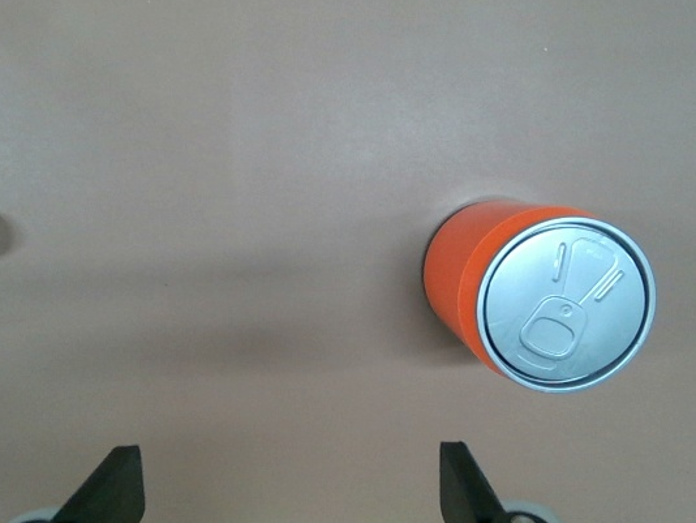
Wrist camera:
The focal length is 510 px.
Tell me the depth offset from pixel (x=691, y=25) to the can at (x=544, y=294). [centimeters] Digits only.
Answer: -16.2
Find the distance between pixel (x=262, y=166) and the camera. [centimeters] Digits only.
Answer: 63.2
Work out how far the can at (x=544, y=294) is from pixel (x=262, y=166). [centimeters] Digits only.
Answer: 36.3
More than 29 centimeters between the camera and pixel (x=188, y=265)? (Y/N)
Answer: Y
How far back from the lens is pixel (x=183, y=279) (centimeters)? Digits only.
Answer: 65.0
